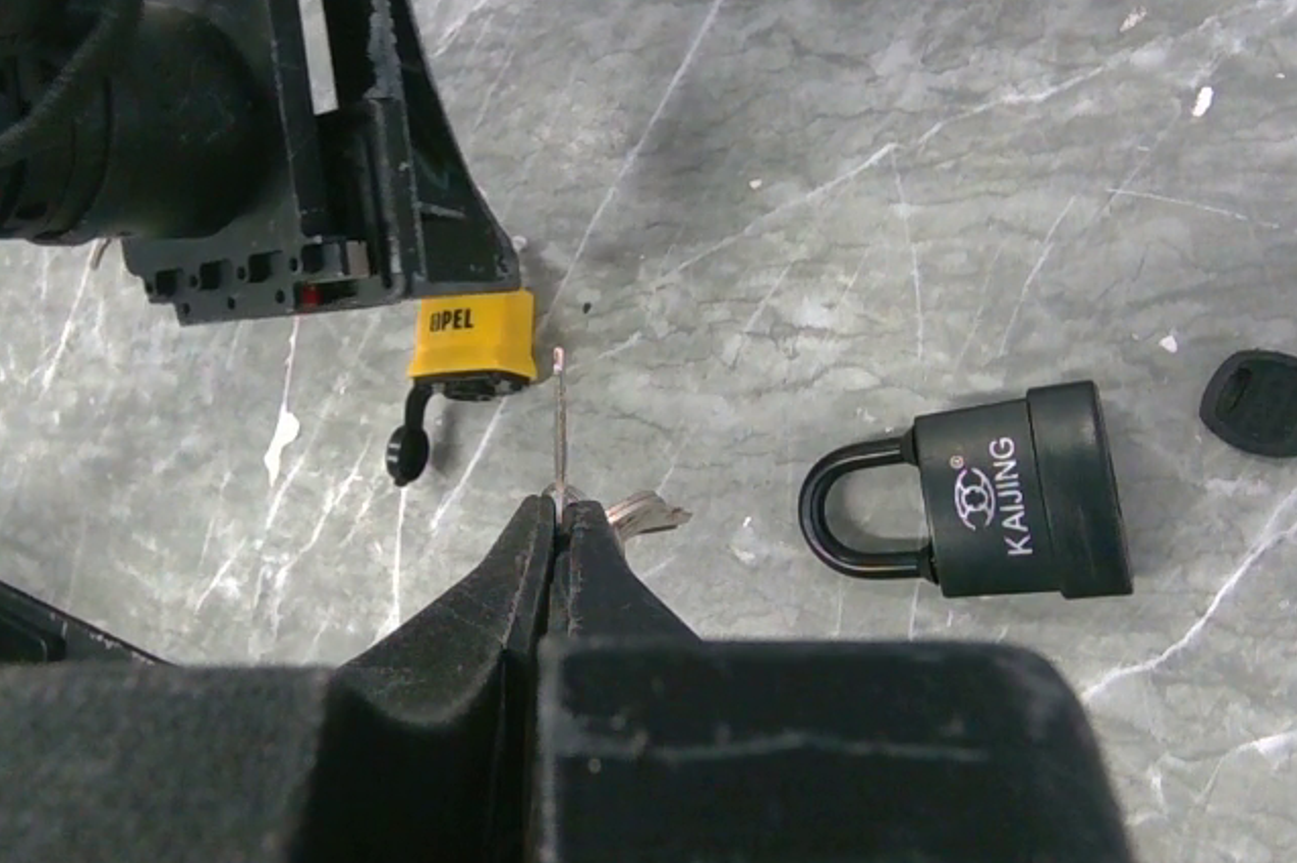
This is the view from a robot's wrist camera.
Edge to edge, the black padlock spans 52 mm.
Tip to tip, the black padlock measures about 87 mm.
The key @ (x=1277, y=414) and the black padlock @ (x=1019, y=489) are 67 mm apart.
